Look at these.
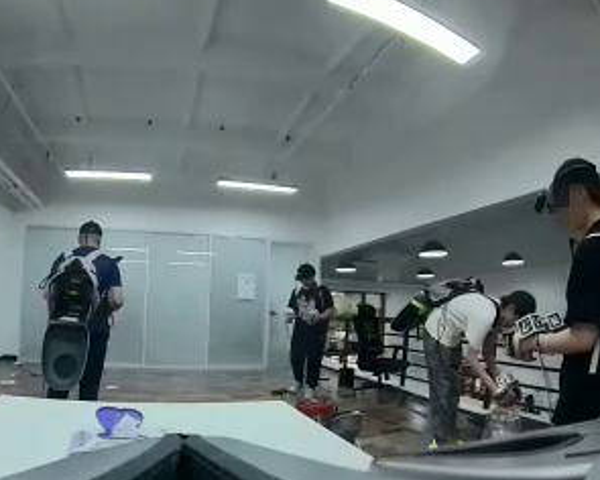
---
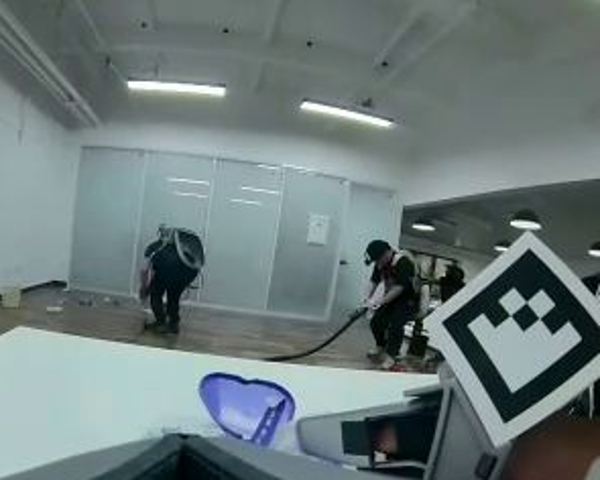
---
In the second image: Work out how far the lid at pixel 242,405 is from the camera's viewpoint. The depth at the lid at pixel 242,405 is 0.27 m.
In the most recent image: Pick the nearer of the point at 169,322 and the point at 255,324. Measured from the camera, the closer of the point at 169,322 and the point at 255,324 is the point at 169,322.
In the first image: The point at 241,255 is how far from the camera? The depth at the point at 241,255 is 5.28 m.
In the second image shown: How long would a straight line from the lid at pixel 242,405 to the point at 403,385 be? In the real scene, the lid at pixel 242,405 and the point at 403,385 are separated by 0.38 m, point to point.
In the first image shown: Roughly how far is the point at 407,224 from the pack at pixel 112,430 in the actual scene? From the point at 407,224 to the pack at pixel 112,430 it is 4.22 m.
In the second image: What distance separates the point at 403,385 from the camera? The camera is separated from the point at 403,385 by 0.54 m.
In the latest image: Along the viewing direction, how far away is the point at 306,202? The camera sees the point at 306,202 at a depth of 4.95 m.
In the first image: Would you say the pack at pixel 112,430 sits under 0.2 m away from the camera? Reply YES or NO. NO
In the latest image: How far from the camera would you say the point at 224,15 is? The point at 224,15 appears at a camera distance of 3.28 m.
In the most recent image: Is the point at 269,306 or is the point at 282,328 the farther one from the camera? Between the point at 282,328 and the point at 269,306, the one that lies farther from the camera is the point at 269,306.
